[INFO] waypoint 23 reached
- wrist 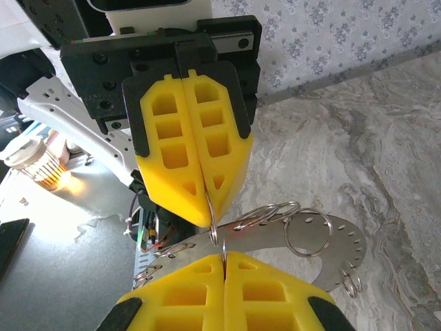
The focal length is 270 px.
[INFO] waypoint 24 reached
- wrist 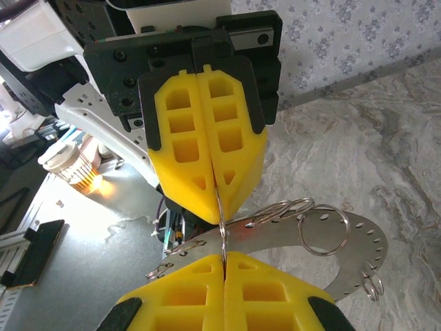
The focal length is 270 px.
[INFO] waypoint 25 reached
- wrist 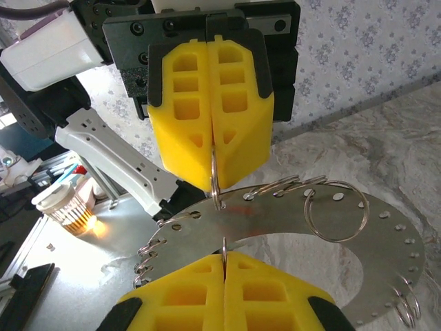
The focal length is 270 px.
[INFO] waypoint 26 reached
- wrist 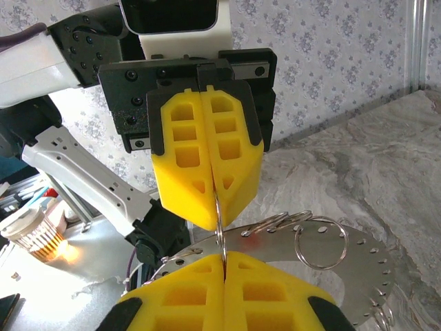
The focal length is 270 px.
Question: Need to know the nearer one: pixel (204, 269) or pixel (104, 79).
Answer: pixel (204, 269)

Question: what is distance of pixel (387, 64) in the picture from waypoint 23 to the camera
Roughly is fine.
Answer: 729 mm

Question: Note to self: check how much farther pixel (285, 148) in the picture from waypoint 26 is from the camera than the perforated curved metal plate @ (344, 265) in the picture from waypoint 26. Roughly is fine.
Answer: 592 mm

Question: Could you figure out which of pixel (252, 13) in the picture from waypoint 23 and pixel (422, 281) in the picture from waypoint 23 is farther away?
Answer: pixel (252, 13) in the picture from waypoint 23

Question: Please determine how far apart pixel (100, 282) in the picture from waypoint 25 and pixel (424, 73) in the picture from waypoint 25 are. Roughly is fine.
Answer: 960 mm

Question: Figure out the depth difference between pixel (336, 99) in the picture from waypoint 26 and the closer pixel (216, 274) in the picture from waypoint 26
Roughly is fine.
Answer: 696 mm

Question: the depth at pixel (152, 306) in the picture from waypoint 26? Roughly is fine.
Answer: 61 mm

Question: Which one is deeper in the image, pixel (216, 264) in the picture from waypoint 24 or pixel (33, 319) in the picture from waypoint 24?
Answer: pixel (33, 319) in the picture from waypoint 24

